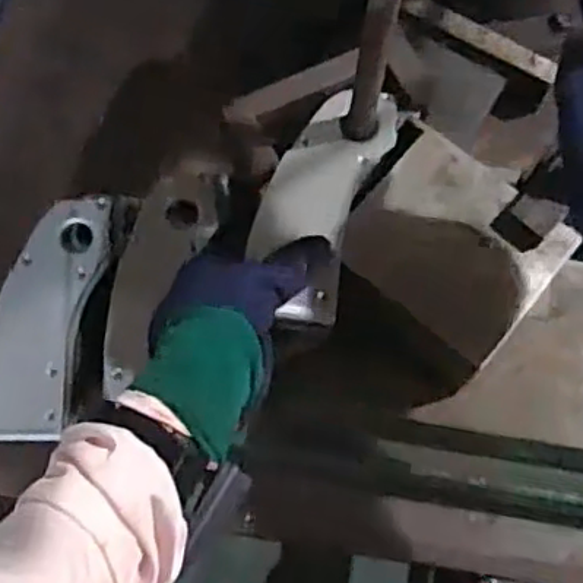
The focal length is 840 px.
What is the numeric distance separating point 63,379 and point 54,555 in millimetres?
224

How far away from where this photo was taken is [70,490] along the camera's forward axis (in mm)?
404

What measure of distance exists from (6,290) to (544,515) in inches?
16.48

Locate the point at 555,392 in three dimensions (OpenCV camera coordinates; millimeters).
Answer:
(188, 71, 598)

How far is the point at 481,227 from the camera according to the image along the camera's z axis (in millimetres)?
547

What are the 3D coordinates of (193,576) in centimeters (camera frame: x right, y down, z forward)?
(-13.4, 39.0, 116.8)

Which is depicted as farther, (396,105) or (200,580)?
(200,580)

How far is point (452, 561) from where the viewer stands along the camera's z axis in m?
0.630

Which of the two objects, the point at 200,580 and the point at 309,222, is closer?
the point at 309,222

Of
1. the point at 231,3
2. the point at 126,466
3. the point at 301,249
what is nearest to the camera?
the point at 126,466

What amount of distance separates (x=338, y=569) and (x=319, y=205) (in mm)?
901

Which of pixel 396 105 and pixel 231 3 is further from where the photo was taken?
pixel 231 3

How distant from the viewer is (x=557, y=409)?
0.597 meters

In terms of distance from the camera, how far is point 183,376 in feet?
1.518

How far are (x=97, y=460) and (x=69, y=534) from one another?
0.122 feet

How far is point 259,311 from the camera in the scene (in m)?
0.491

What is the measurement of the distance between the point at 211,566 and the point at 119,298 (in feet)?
2.284

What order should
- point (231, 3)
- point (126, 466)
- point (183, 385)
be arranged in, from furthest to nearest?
point (231, 3) → point (183, 385) → point (126, 466)

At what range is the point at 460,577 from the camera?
1.270 m

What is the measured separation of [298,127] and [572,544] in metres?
0.357

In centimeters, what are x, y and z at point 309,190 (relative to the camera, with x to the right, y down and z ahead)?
(1.2, -6.6, 54.9)

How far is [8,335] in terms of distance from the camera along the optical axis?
590mm

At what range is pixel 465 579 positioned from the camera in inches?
49.77
